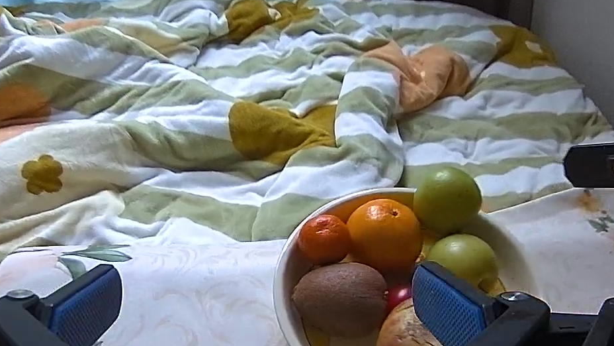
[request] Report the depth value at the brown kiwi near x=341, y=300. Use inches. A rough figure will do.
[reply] 12 inches
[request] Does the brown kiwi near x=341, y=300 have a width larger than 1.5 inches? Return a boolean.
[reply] true
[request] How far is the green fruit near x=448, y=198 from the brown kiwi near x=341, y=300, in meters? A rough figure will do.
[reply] 0.11 meters
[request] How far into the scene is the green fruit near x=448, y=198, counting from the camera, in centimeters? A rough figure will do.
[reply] 34 centimeters
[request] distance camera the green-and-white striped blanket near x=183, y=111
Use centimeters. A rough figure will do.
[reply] 78 centimeters
